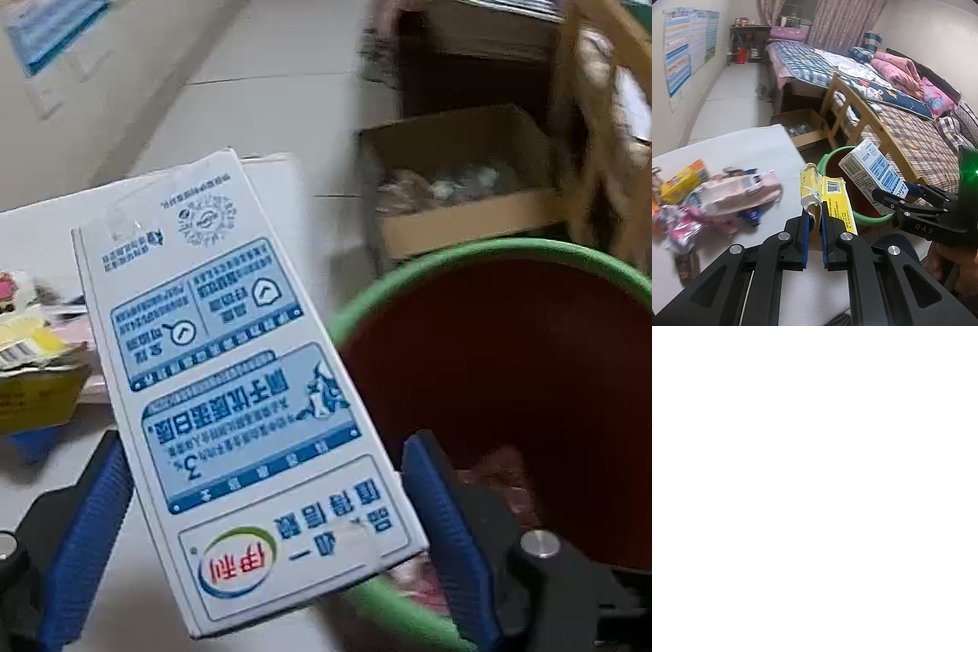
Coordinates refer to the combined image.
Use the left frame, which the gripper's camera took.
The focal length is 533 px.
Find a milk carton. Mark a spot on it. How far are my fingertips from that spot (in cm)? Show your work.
Where the fingertips would meet: pixel (272, 453), depth ≈ 12.9 cm
Milk carton: pixel (239, 387), depth ≈ 10.9 cm
Ahead = object depth − fingertip depth = 10.9 − 12.9 = -2.0 cm
Right of the fingertips ≈ -0.7 cm
Down from the fingertips ≈ -2.0 cm
Total distance = √(ahead² + right² + down²) = √((-2.0)² + (-0.7)² + (-2.0)²) = 2.9 cm
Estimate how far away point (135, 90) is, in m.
1.355
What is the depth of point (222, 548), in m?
0.095
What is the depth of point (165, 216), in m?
0.132
